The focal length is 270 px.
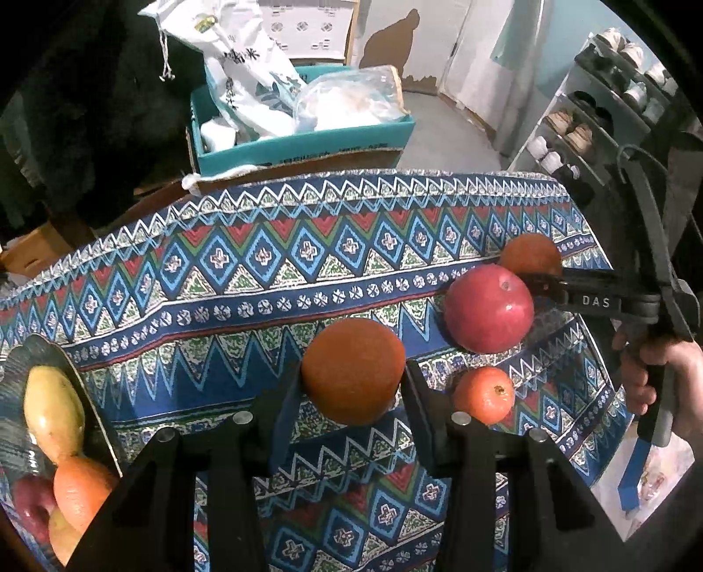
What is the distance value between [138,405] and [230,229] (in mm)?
151

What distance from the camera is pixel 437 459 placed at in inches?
2.49

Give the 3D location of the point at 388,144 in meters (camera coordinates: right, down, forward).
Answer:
(0.064, -0.255, 0.397)

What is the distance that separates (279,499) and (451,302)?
0.19 meters

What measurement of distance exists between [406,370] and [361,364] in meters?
0.02

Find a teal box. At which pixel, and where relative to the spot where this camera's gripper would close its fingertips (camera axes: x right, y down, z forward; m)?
(303, 144), offset (-0.063, -0.245, 0.196)

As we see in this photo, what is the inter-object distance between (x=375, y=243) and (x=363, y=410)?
0.16 metres

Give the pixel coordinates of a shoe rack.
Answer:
[605,110]

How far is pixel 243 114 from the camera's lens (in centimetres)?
31.2

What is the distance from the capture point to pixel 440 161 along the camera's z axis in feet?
3.13

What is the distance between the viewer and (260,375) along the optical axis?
0.527 ft

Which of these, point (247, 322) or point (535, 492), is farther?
point (247, 322)

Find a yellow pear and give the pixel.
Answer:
[53,412]

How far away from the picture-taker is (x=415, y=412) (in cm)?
8.8

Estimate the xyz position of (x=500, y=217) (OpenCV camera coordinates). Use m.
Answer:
(0.181, -0.097, 0.279)

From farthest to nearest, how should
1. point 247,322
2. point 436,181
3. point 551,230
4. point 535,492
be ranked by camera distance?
point 551,230
point 436,181
point 247,322
point 535,492

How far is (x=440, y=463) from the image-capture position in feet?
0.20

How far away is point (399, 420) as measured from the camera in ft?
0.57

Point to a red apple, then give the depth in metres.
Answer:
(487, 308), 0.181 metres

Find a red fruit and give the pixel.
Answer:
(30, 505)

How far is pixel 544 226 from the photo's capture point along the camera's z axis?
300 millimetres

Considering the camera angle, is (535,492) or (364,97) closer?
(535,492)

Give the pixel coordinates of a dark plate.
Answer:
(92, 412)
